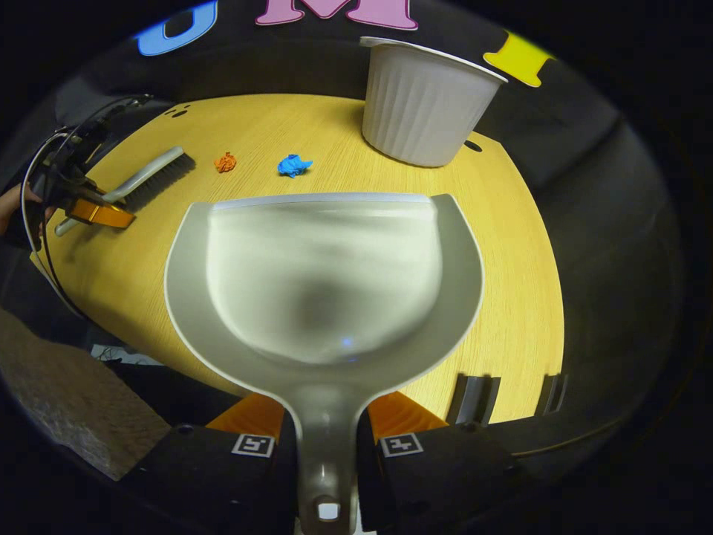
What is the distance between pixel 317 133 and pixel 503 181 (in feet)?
1.299

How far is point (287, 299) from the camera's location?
0.520 feet

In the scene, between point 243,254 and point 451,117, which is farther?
point 451,117

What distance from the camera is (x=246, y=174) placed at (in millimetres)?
313

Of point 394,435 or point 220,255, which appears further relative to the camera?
point 220,255

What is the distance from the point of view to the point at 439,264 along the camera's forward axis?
0.554 feet

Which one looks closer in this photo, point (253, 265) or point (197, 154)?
point (253, 265)

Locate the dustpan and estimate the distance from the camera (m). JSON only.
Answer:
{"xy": [324, 274], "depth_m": 0.165}

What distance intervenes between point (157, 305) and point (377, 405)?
274 millimetres

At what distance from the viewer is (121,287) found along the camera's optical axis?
0.669 feet

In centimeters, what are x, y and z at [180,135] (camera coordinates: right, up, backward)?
(-39.3, 36.1, -35.7)

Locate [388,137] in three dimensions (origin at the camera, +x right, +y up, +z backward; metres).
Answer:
(0.059, 0.235, -0.326)

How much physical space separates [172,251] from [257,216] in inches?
2.74

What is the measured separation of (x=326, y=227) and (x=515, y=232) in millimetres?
346

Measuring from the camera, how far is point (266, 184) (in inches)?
12.14

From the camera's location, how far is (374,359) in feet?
0.468

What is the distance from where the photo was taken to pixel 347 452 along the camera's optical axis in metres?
0.071

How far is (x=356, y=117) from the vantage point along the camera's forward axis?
0.430 metres
